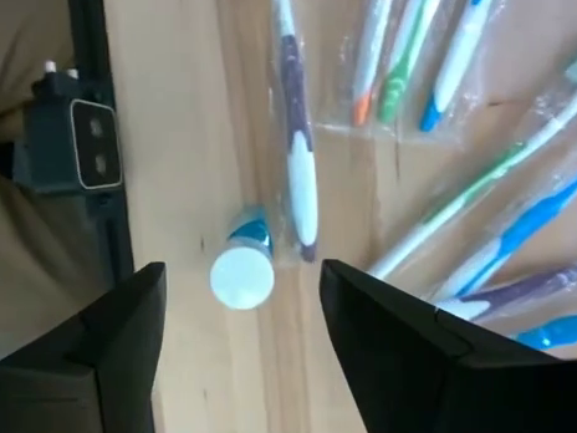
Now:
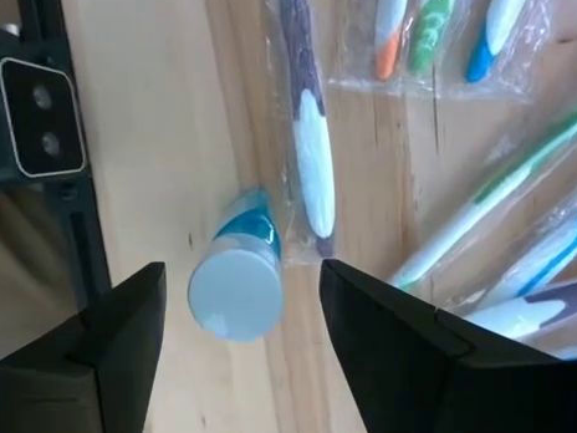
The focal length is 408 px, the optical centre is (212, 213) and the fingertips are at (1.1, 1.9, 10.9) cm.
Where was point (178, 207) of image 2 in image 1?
[193, 216]
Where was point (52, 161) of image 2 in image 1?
[101, 177]
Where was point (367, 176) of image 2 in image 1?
[343, 199]
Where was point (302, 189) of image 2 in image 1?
[293, 206]
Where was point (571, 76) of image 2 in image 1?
[497, 131]
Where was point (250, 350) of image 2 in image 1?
[246, 334]
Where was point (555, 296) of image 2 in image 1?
[482, 298]
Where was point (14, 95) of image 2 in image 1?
[78, 127]
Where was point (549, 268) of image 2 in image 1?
[478, 276]
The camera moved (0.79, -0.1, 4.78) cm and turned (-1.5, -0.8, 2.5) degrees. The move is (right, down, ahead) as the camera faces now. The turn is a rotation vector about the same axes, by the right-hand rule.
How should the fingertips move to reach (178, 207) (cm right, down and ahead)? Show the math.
In image 1: (193, 216)
Lens distortion: small
Without the rotation = (193, 216) rotated by (1.5, 0.8, -2.5) degrees = (199, 206)
Parallax in x = 199 - 178 = 21 px
Pixels from centre = 199 - 212 = -13 px
Depth = (focal length * move right - pixels from centre * move ahead) / parallax = (408 * 0.79 - (-13) * 4.78) / 21 = (322.32 - (-62.14)) / 21 = 384.46 / 21 = 18.3 cm
Right of the camera = (x - centre x) * depth / focal length = (178 - 212) * 18.3 / 408 = -1.5 cm
Down from the camera = (y - centre y) * depth / focal length = (207 - 213) * 18.3 / 408 = -0.3 cm
From the fingertips = (right, down, depth) - fingertips = (-1.5, -0.3, 18.3) - (1.1, 1.9, 10.9) = (-2.6, -2.2, 7.4) cm
Between the fingers? no
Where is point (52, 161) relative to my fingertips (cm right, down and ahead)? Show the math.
In image 1: (101, 177)
Lens distortion: small
Without the rotation = (101, 177) rotated by (1.5, 0.8, -2.5) degrees = (105, 171)
Parallax in x = 105 - 52 = 53 px
Pixels from centre = 105 - 212 = -107 px
Depth = (focal length * move right - pixels from centre * move ahead) / parallax = (408 * 0.79 - (-107) * 4.78) / 53 = (322.32 - (-511.46)) / 53 = 833.78 / 53 = 15.7 cm
Right of the camera = (x - centre x) * depth / focal length = (52 - 212) * 15.7 / 408 = -6.2 cm
Down from the camera = (y - centre y) * depth / focal length = (161 - 213) * 15.7 / 408 = -2.0 cm
From the fingertips = (right, down, depth) - fingertips = (-6.2, -2.0, 15.7) - (1.1, 1.9, 10.9) = (-7.3, -3.9, 4.8) cm
Between the fingers? no
